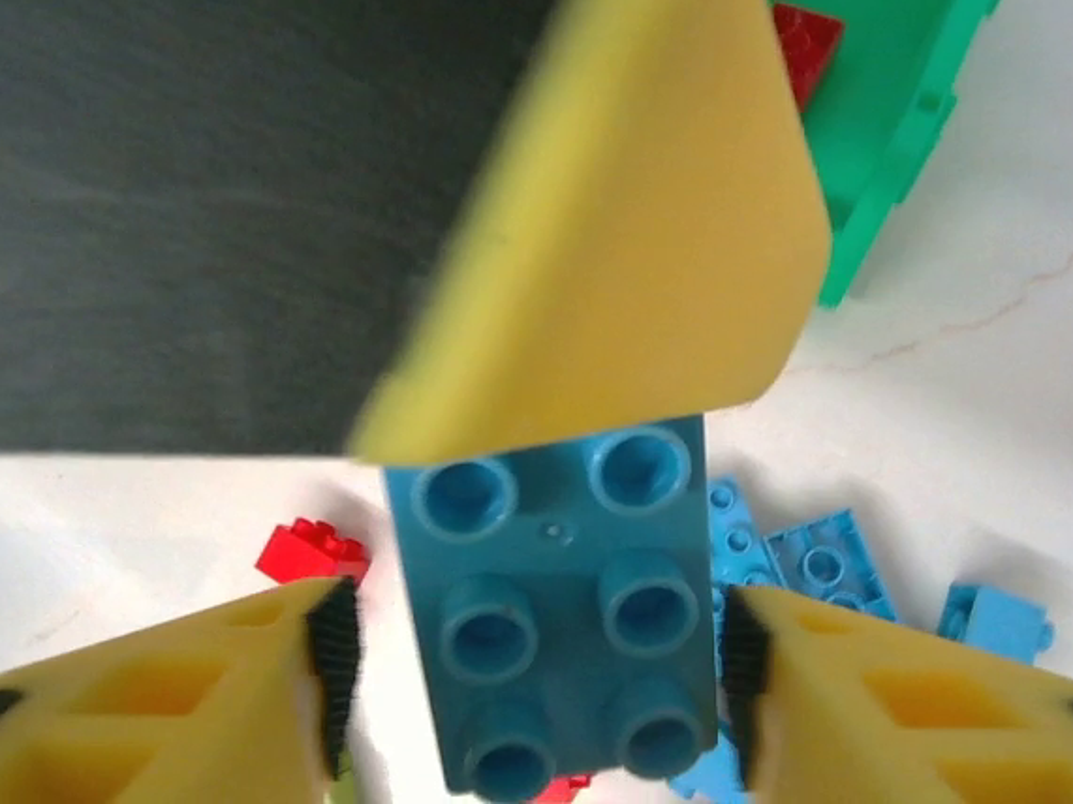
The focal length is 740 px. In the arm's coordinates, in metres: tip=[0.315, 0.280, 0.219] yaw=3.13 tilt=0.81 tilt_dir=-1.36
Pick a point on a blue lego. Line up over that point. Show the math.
Blue lego: pixel (557, 558)
Where the gripper would land: (540, 617)
Gap right in the picture ~ 0.004 m
Gap up in the picture ~ 0.006 m
Picture right, in the arm's axes = (cos(yaw), sin(yaw)) = (cos(3.13), sin(3.13)) = (-1.000, 0.012)
Picture up, in the arm's axes = (-sin(yaw), cos(yaw)) = (-0.012, -1.000)
Move = gap right * picture right + gap up * picture up = 0.004 * (-1.000, 0.012) + 0.006 * (-0.012, -1.000) = (-0.004, -0.006) m
New position = tip + move = (0.315, 0.280) + (-0.004, -0.006) = (0.311, 0.274) m
Length of the move = sqrt((-0.004)**2 + (-0.006)**2) = 0.007 m
Lined up before moving (within 0.02 m)? 0.007 < 0.02, so yes
